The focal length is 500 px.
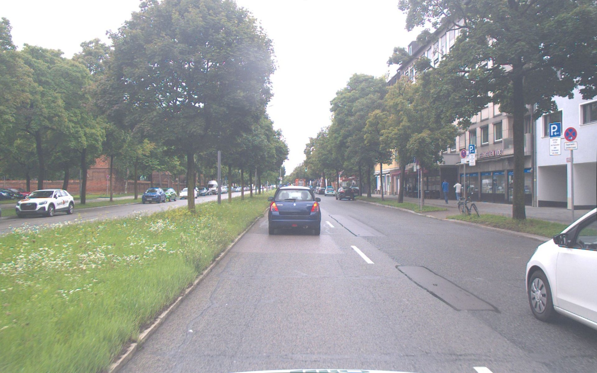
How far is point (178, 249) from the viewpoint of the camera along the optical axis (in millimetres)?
8809

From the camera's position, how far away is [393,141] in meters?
32.7

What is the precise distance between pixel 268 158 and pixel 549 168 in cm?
2095

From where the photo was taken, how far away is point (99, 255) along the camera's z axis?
7.41 metres

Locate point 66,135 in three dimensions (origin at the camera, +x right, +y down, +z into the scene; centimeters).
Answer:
(-1533, -292, 3247)

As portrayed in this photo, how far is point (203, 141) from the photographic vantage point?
67.4ft

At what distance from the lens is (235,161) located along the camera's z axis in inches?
1418

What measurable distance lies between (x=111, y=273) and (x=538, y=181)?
29.3 metres

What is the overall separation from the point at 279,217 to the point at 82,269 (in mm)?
8404

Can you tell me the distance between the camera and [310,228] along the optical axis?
15530 millimetres

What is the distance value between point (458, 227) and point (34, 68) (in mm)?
26728

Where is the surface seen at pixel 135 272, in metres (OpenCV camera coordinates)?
(-2.09, 1.06, 6.27)

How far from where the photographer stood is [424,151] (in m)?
31.5

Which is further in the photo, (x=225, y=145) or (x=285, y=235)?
(x=225, y=145)

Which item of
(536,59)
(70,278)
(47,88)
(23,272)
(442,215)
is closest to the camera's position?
(70,278)

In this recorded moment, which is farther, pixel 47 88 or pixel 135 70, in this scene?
pixel 47 88

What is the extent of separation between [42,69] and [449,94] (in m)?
25.7

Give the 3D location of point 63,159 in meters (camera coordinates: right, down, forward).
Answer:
(-23.18, -2.17, 48.45)

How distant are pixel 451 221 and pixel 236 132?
10324 millimetres

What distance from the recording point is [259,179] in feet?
208

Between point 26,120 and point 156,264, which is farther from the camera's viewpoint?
point 26,120

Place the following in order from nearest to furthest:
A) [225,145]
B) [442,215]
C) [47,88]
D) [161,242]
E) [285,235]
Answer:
[161,242]
[285,235]
[225,145]
[442,215]
[47,88]

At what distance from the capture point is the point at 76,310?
4.88 m
